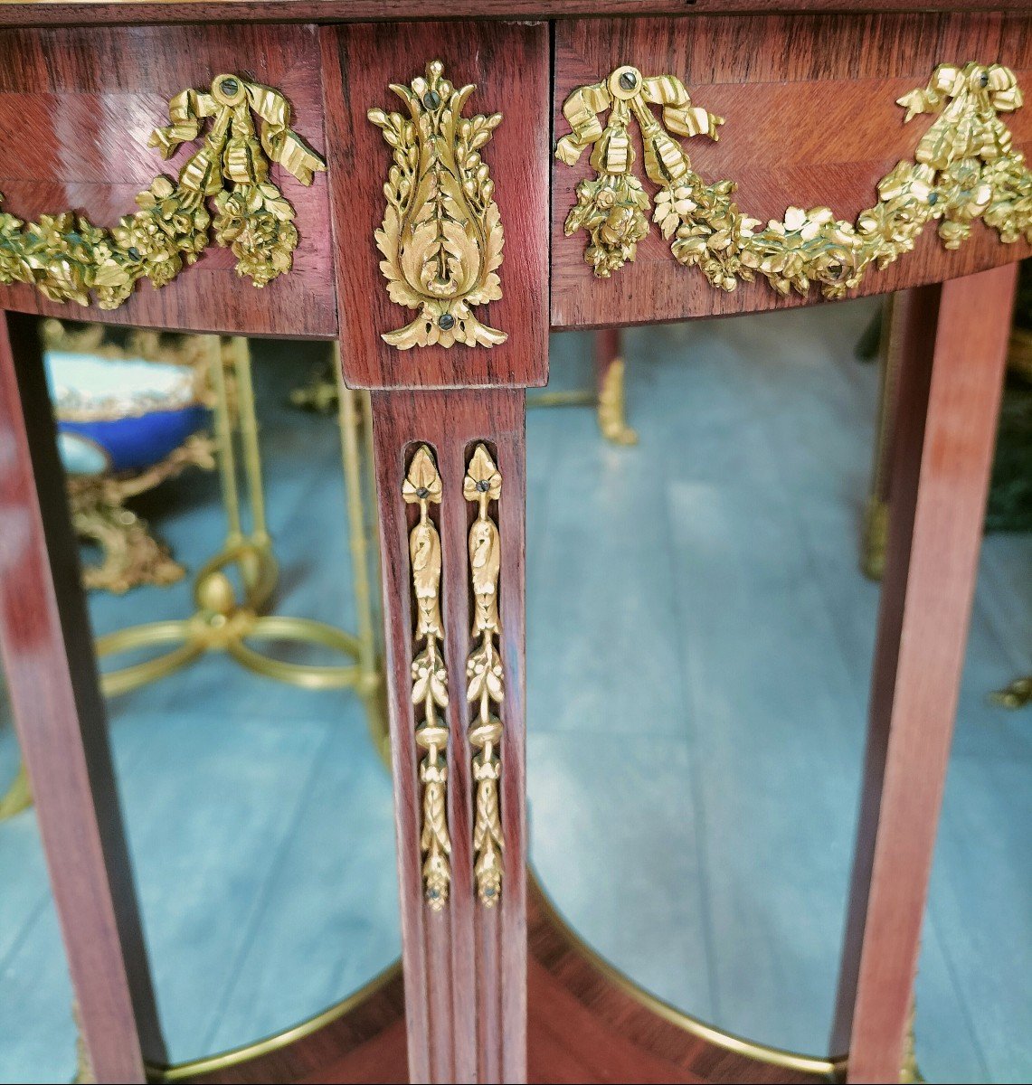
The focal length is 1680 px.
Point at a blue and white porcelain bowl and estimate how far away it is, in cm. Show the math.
Pixel: (120, 410)
Endpoints: (54, 408), (206, 414)
Size in the image = √((206 − 54)² + (414 − 408)²) = 152 px
Real size ≈ 13.0 cm
Depth = focal length × real size / size in the image = 1680 × 13.0 / 152 = 143.7 cm
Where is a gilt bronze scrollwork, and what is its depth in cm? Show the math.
Pixel: (485, 673)
Endpoints: (482, 445), (488, 904)
Size in the image = √((488 − 482)² + (904 − 445)²) = 459 px
Real size ≈ 16.8 cm
Depth = focal length × real size / size in the image = 1680 × 16.8 / 459 = 61.5 cm
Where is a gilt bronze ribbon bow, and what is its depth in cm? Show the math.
Pixel: (239, 118)
Endpoints: (169, 108), (321, 159)
Size in the image = √((321 − 169)² + (159 − 108)²) = 160 px
Real size ≈ 5.0 cm
Depth = focal length × real size / size in the image = 1680 × 5.0 / 160 = 52.5 cm
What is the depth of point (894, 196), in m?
0.552
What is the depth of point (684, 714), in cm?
133.2
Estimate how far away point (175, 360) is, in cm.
144.8
